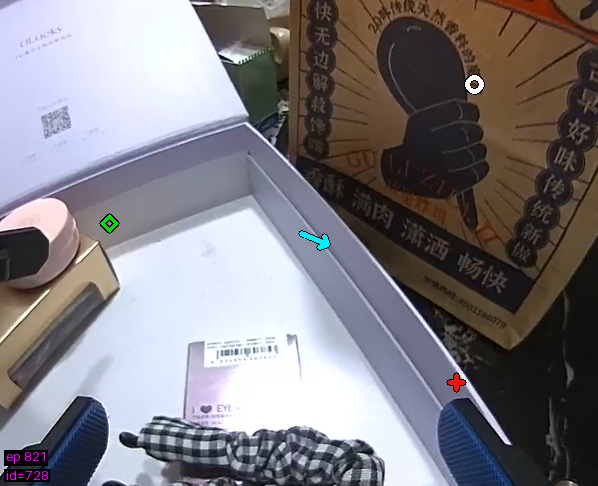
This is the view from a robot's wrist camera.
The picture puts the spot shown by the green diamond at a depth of 0.24 m.
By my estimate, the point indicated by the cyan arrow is 0.20 m from the camera.
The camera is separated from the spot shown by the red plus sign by 0.13 m.
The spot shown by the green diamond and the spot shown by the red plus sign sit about 0.21 m from each other.
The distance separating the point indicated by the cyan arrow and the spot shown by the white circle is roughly 0.10 m.
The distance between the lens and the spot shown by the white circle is 0.14 m.
